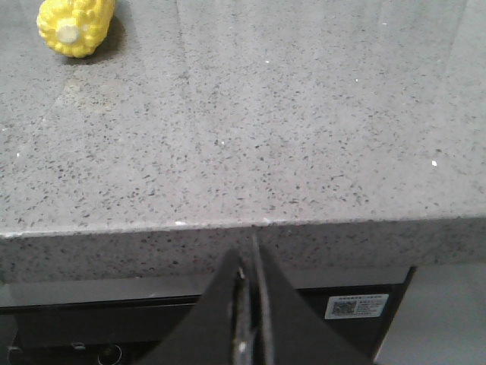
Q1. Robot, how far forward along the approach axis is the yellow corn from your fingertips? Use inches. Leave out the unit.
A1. 7.8

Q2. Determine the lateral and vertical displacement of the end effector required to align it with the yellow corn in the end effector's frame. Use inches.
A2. left 5.0, up 2.9

